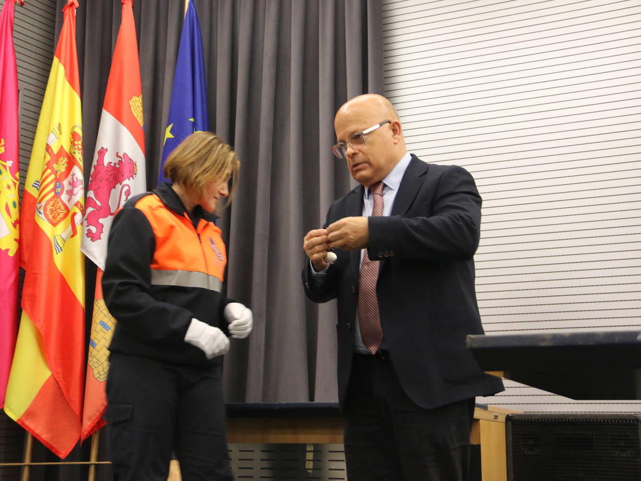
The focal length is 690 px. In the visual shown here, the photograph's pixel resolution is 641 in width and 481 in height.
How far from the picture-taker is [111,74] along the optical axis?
3.59 meters

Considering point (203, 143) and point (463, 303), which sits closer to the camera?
point (463, 303)

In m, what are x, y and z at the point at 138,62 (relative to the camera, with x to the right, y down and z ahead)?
(-0.96, -0.94, 3.67)

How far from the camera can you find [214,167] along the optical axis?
5.92 ft

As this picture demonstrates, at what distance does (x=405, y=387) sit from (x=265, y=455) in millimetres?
1435

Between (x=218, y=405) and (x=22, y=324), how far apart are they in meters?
1.91

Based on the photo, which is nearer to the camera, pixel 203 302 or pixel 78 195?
pixel 203 302

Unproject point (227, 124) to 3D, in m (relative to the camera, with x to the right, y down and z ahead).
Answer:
(-0.49, -0.60, 3.61)

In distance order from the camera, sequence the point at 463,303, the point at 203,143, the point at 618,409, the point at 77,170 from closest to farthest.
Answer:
the point at 463,303 → the point at 203,143 → the point at 618,409 → the point at 77,170

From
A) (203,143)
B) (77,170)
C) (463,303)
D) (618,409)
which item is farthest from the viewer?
(77,170)

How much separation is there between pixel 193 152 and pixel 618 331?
1.33 m

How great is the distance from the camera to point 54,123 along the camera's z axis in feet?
11.3

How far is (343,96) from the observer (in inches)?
137

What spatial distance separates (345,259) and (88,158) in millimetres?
2491

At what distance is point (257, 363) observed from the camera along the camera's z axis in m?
3.20

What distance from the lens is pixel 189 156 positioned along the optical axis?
181cm

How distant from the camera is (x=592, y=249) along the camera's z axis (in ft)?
10.0

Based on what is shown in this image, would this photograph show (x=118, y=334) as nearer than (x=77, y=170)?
Yes

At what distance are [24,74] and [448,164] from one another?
2.38 m

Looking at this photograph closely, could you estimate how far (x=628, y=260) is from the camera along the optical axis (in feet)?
9.79

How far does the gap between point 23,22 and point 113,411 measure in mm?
3088

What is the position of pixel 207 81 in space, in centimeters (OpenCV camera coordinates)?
(-61, -86, 376)

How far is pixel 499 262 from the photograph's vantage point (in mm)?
3201
